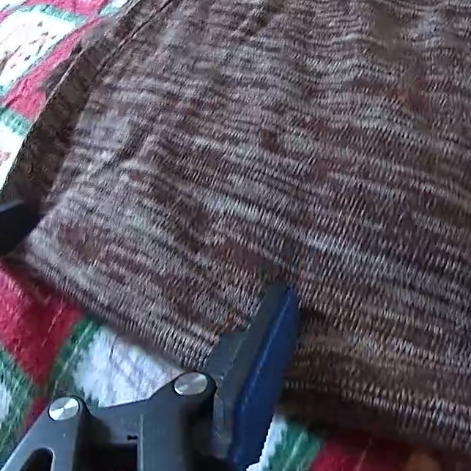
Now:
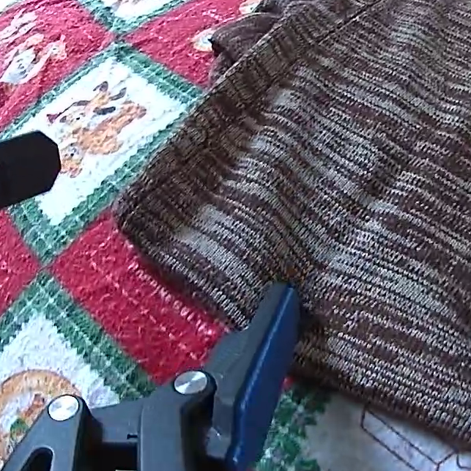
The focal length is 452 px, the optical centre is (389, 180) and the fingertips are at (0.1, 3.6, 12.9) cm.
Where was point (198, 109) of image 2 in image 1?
[24, 145]
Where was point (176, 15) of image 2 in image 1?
[36, 71]
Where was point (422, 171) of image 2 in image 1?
[158, 135]
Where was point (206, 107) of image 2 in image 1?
[28, 142]
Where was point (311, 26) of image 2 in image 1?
[100, 55]
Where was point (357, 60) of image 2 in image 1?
[129, 70]
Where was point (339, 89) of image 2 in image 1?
[113, 98]
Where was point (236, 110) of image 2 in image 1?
[50, 139]
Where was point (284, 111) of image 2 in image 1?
[79, 131]
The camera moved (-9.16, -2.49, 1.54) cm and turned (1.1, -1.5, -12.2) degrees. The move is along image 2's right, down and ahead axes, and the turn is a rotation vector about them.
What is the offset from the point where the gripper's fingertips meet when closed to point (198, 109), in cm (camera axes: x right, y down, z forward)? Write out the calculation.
In image 1: (24, 145)
Lens distortion: too large to triangulate
Depth by eye ≈ 14.2 cm
Right of the camera ≈ -6.4 cm
Down from the camera ≈ -2.4 cm
From the fingertips = (right, down, depth) - fingertips = (-6.4, -2.4, 14.2) - (0.1, 3.6, 12.9) = (-6.5, -6.0, 1.3) cm
If I closed now, would that point be between the fingertips? no
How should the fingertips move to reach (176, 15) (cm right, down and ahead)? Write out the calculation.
In image 1: (36, 71)
Lens distortion: too large to triangulate
Depth by eye ≈ 21.9 cm
Right of the camera ≈ -11.8 cm
Down from the camera ≈ -9.2 cm
From the fingertips = (right, down, depth) - fingertips = (-11.8, -9.2, 21.9) - (0.1, 3.6, 12.9) = (-11.9, -12.8, 9.0) cm
If I closed now, would that point be between the fingertips? no
